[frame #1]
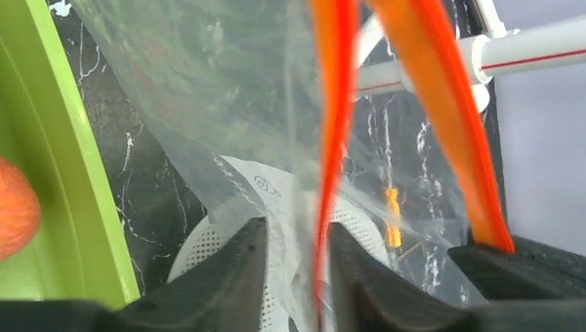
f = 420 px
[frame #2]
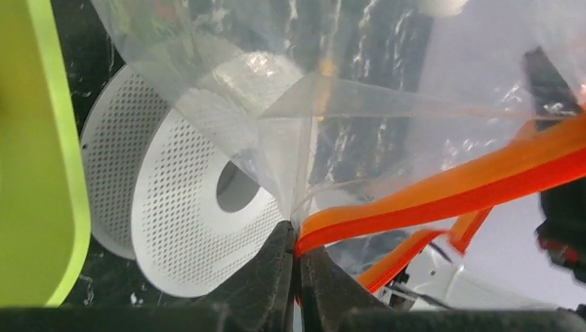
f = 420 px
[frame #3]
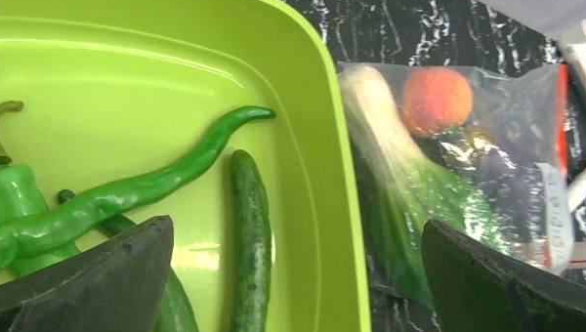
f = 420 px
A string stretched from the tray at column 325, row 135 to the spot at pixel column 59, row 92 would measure 7.5 inches.
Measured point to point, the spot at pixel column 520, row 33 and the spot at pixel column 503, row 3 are 2.1 inches apart.
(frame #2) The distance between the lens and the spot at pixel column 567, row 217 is 7.2 inches.
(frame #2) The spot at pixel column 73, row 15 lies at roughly 10.0 inches from the camera.
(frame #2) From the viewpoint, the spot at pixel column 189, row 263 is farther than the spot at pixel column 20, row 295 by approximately 4.0 inches.
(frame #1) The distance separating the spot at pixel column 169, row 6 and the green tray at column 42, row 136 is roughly 5.5 inches.
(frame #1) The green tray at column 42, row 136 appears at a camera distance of 9.1 inches.
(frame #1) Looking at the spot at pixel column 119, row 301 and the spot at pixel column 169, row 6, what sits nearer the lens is the spot at pixel column 119, row 301.
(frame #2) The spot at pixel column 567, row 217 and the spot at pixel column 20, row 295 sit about 10.5 inches from each other.
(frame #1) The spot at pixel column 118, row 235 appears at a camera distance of 8.7 inches.
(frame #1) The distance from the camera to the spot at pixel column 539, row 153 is 28.5 inches.
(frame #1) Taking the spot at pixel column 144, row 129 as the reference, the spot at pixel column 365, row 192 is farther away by 6.4 inches.
